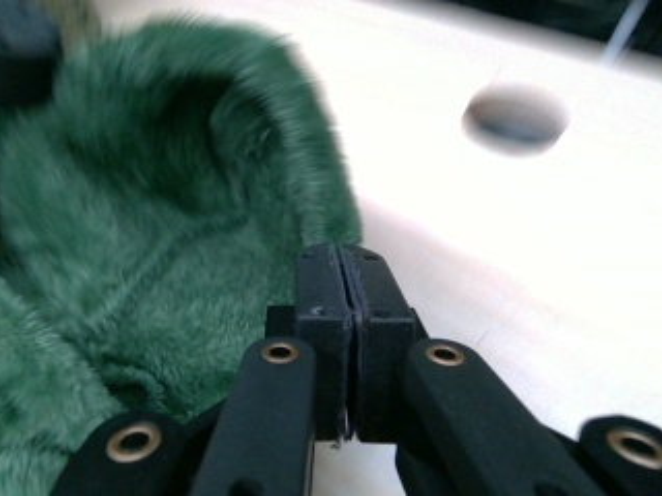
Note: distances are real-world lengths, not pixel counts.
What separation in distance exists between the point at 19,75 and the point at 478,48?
258 millimetres

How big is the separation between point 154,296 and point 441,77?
0.660 feet

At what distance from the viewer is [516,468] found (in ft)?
0.157

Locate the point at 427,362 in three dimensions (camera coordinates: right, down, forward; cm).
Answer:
(1.4, 1.6, 6.6)

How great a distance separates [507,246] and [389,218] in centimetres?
5.0

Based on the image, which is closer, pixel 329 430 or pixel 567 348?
pixel 329 430

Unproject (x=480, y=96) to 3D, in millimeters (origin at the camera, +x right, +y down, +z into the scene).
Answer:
(81, -83, 254)

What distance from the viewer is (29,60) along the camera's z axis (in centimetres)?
9.4

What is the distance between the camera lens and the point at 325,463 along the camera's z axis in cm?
14.5

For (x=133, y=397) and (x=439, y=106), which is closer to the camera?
(x=133, y=397)

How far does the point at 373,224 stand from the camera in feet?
0.663

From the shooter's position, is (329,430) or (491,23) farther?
(491,23)

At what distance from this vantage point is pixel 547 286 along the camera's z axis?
18.3 cm

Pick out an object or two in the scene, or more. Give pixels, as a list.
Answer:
- fur (110, 257)

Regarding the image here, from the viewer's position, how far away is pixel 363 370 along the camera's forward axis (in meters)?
0.074

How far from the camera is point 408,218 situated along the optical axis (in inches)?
8.01

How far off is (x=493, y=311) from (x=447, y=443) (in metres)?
0.132

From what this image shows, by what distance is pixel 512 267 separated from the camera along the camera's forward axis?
188 mm
